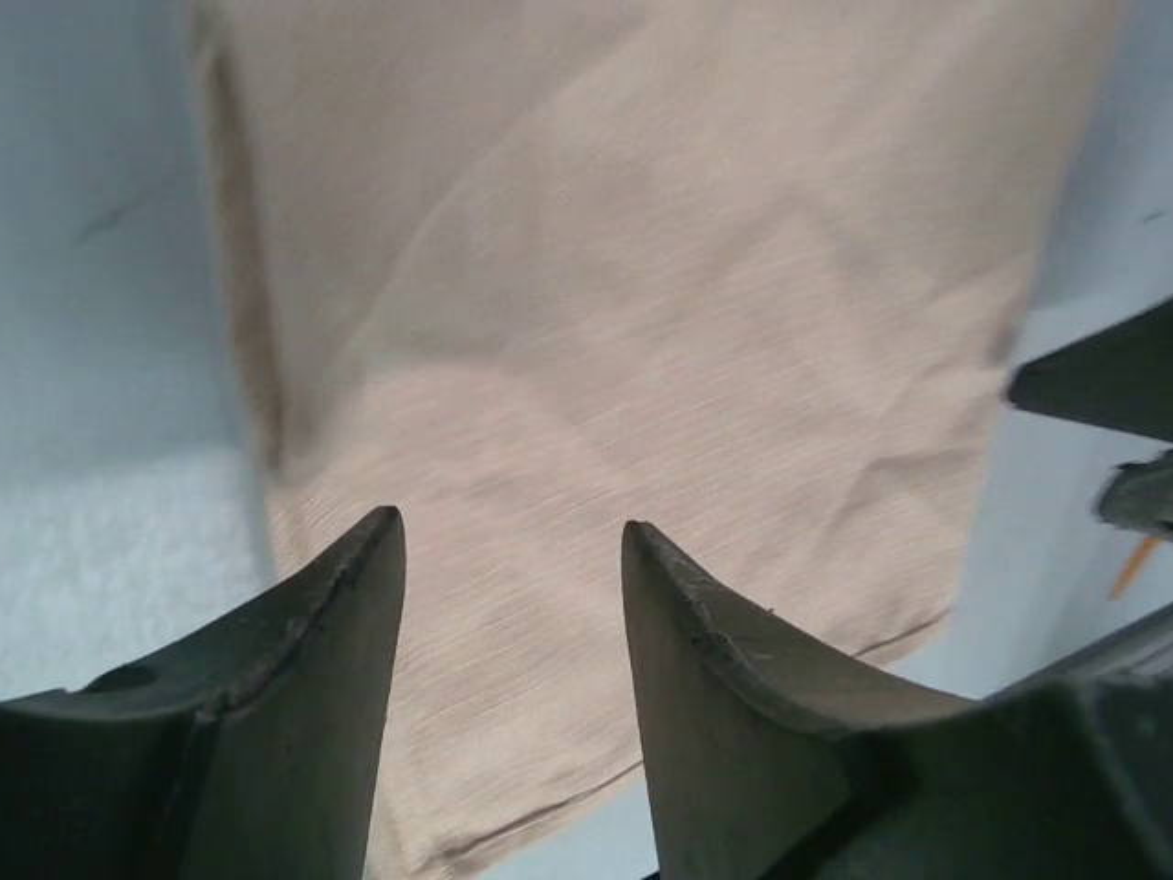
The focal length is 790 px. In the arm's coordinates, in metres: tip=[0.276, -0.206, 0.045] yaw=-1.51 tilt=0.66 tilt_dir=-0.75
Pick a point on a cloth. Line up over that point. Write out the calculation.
Cloth: pixel (629, 233)
Going straight down, the gripper lands at: (427, 459)
Gap right in the image ≈ 0.052 m
Gap up in the image ≈ 0.046 m
Image right, in the arm's axes = (cos(yaw), sin(yaw)) = (cos(-1.51), sin(-1.51)) = (0.061, -0.998)
Image up, in the arm's axes = (-sin(yaw), cos(yaw)) = (0.998, 0.061)
Move = gap right · image right + gap up · image up = 0.052 · (0.061, -0.998) + 0.046 · (0.998, 0.061) = (0.049, -0.049) m
Goal = tip + move = (0.276, -0.206) + (0.049, -0.049) = (0.325, -0.255) m
Length of the move = √(0.049² + (-0.049)²) = 0.069 m
Lined up before the move (within 0.02 m)? 0.069 ≥ 0.02, so no
